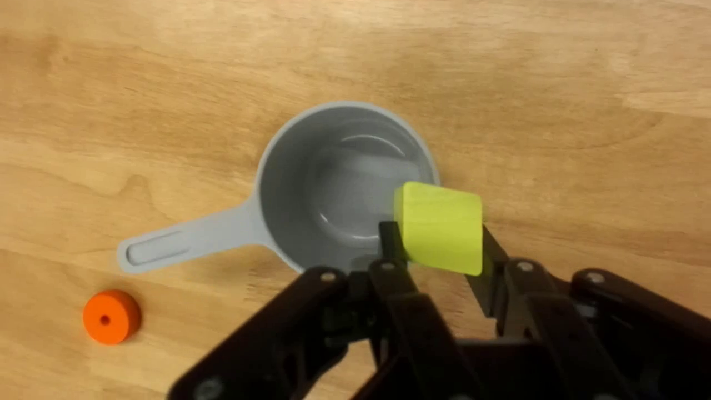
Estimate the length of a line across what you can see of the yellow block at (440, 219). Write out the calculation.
Actual size ≈ 3.2 cm
Endpoints: (432, 266), (447, 188)
Apparent size = √((447 − 432)² + (266 − 188)²) = 79 px
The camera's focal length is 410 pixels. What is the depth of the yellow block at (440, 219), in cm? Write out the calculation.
Distance = focal length × actual size / apparent size = 410 × 3.2 / 79 = 16.6 cm
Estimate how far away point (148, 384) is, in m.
0.28
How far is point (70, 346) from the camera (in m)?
0.29
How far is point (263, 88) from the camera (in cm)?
24.7
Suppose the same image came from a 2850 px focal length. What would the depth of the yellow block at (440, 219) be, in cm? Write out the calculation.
Distance = focal length × actual size / apparent size = 2850 × 3.2 / 79 = 115.4 cm
